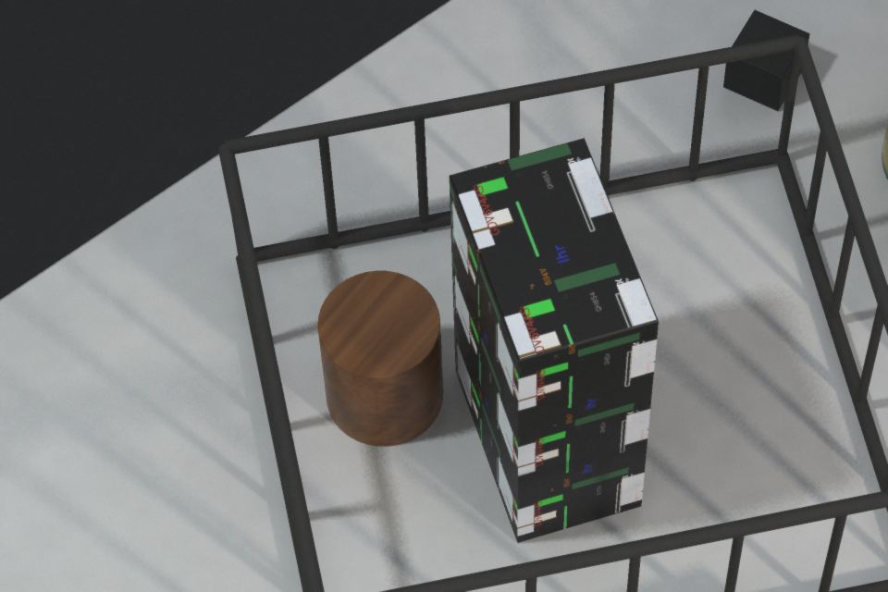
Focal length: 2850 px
What is the depth value of the cylinder at pixel (381, 357) (metres)? Reply in plain English.
From where the picture was taken, the cylinder at pixel (381, 357) is about 1.33 metres away.
Checking: how far is the spot at pixel (331, 91) from my camera right now (metres)? Reply in plain English.
The spot at pixel (331, 91) appears at a camera distance of 1.50 metres.
Measure how much further back the spot at pixel (814, 27) is relative to the box at pixel (551, 338). Report lengths in metres. Reply in plain English.
The extra depth of the spot at pixel (814, 27) over the box at pixel (551, 338) is 0.30 metres.
